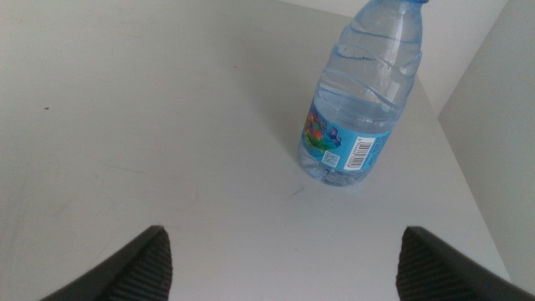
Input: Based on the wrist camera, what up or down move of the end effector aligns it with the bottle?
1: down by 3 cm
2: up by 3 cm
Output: 2
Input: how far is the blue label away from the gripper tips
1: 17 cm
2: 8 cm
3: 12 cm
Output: 1
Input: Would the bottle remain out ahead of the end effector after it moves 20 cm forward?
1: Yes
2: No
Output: 2
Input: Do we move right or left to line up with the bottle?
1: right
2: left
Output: 1
